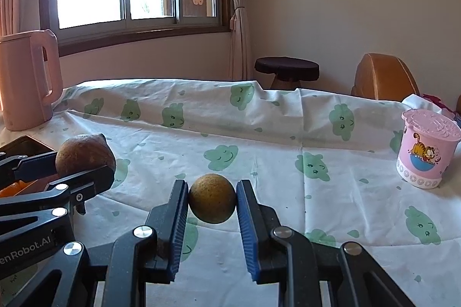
If the image is revealed gradually from the bottom up, which of the pink kettle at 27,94 or the small yellow-brown round fruit at 212,198 appears last?
Options: the small yellow-brown round fruit | the pink kettle
the pink kettle

In a nearest-first ordering of the small yellow-brown round fruit at 212,198 and the pink kettle by distance from the camera, would placing the pink kettle second be correct or wrong?
Options: wrong | correct
correct

If the pink kettle were nudged slightly to the left in the image, would the gap between it and the small yellow-brown round fruit at 212,198 in the photo shrink?
Options: yes | no
no

Cutting the photo along a vertical line between the small yellow-brown round fruit at 212,198 and the pink kettle, which half, right or left, would the pink kettle end up in?
Options: left | right
left

